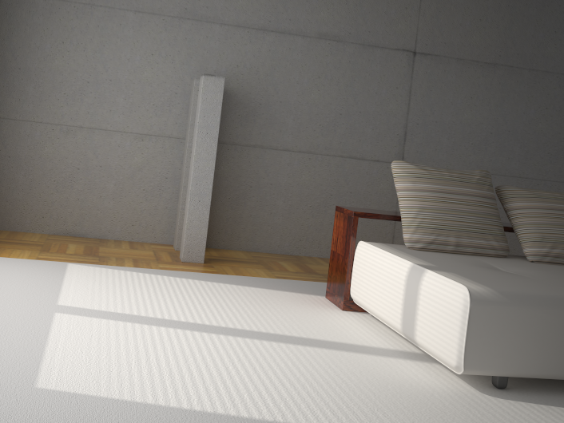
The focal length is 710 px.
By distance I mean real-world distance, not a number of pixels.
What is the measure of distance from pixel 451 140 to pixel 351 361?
14.7 ft

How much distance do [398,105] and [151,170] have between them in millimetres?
2742

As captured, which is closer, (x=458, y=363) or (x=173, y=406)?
(x=173, y=406)

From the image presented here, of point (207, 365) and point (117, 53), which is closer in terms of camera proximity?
point (207, 365)

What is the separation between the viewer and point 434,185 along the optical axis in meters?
5.09

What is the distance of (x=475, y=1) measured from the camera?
305 inches

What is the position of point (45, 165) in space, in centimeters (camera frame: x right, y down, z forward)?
(-232, -45, 682)

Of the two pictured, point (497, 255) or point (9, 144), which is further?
point (9, 144)

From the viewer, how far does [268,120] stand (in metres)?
7.32

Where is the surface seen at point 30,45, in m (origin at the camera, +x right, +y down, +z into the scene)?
(-2.45, -1.61, 6.65)

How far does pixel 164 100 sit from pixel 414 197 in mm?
3080

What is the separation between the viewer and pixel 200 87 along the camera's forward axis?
623cm

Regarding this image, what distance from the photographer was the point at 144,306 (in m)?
4.56

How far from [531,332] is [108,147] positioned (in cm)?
458

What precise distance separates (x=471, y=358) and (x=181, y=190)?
3.85 meters

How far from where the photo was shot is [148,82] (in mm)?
6974

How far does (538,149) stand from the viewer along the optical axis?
26.7 ft

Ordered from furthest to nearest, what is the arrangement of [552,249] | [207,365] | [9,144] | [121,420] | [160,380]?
[9,144] > [552,249] > [207,365] > [160,380] > [121,420]

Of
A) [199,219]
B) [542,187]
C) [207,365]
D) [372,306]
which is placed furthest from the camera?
[542,187]

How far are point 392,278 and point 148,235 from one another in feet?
11.1

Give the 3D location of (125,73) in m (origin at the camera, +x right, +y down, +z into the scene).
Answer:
(-1.56, -1.38, 6.91)

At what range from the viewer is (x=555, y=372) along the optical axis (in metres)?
3.78

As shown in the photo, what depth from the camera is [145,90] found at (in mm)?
6974
